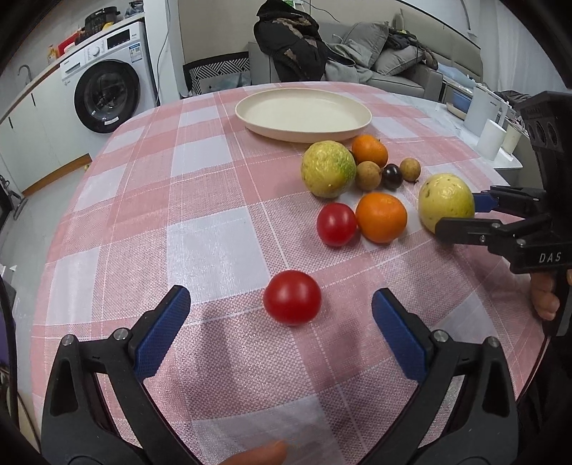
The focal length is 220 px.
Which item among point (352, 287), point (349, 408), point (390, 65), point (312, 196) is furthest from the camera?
point (390, 65)

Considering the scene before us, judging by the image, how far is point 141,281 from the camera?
0.446 ft

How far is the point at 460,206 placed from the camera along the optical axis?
12.4cm

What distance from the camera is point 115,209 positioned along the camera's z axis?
0.186m

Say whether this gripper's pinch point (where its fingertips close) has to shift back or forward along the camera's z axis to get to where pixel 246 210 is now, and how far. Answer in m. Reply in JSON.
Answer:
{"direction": "forward", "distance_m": 0.052}

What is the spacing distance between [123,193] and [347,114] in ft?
1.112

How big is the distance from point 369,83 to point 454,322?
1436 millimetres

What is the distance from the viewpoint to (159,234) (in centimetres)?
16.5

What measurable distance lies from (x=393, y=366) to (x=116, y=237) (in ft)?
0.783

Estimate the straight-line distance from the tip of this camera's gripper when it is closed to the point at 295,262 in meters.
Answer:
0.024

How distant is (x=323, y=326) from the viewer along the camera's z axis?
0.392 ft

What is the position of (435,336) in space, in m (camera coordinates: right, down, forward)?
(0.059, 0.042, 0.060)

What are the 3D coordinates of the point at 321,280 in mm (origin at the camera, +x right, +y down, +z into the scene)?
(27, 36, 140)

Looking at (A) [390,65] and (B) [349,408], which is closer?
(B) [349,408]

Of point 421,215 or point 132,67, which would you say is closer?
point 421,215

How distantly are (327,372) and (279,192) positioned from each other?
0.488ft

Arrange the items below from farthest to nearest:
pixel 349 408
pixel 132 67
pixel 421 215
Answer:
pixel 132 67
pixel 421 215
pixel 349 408

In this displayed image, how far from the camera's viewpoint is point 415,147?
26.4cm

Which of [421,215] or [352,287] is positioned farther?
[421,215]

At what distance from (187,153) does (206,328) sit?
0.696ft

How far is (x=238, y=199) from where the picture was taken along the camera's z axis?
0.191 meters

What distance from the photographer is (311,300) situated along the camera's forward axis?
0.352 ft

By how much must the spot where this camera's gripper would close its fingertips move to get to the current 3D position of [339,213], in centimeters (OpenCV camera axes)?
(4.0, -4.2, 1.3)

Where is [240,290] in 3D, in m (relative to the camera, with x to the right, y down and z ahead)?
(-0.025, 0.042, 0.135)

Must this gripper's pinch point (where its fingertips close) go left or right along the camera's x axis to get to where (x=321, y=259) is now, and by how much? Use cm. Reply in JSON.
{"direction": "right", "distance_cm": 2.9}

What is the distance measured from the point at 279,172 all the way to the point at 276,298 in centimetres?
14.0

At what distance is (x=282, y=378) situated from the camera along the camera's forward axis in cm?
9.9
